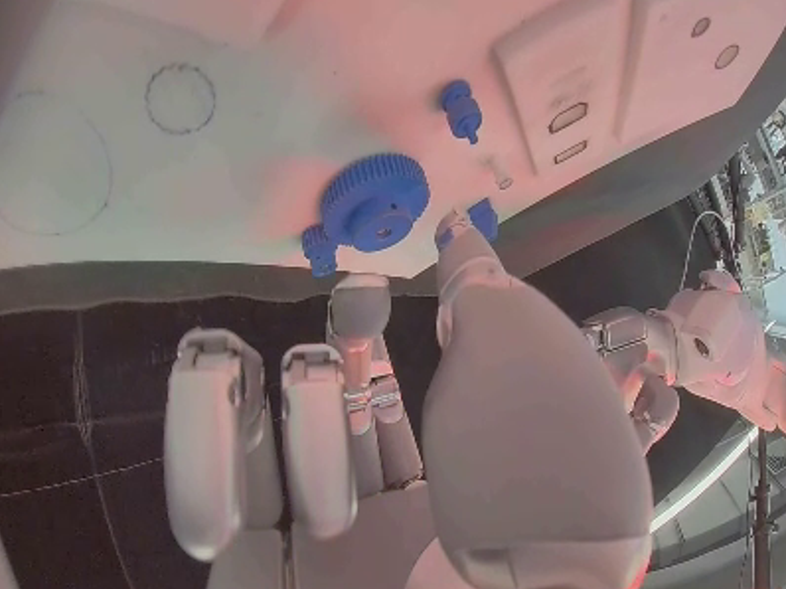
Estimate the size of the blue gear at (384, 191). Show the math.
Actual size ≈ 5.7 cm
Opposite edges: (333, 243), (413, 163)
Apparent size = √((413 − 333)² + (243 − 163)²) = 113 px
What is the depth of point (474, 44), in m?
0.076
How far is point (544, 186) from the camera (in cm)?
20.5
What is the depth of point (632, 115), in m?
0.120
